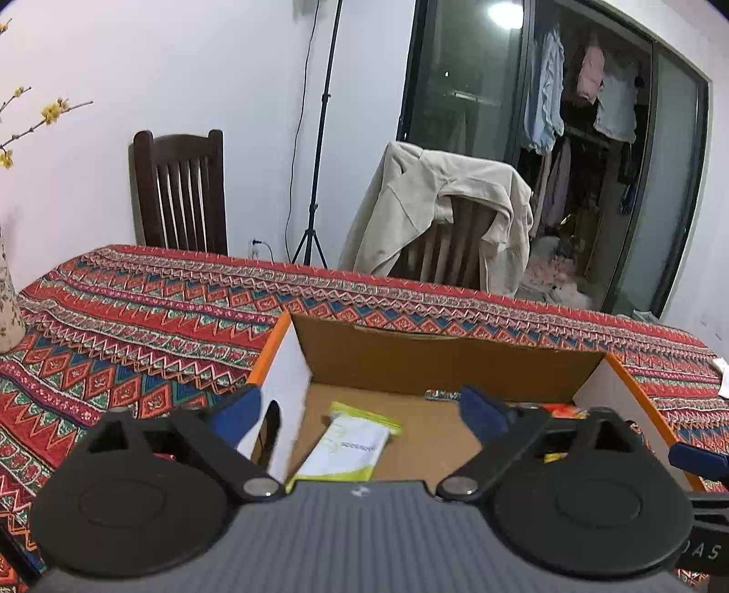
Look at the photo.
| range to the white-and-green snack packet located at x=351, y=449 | 0.21m |
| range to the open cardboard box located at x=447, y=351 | 0.29m |
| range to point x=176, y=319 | 0.36m |
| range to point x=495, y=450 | 0.07m |
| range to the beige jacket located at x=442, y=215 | 1.02m |
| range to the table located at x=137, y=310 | 0.37m |
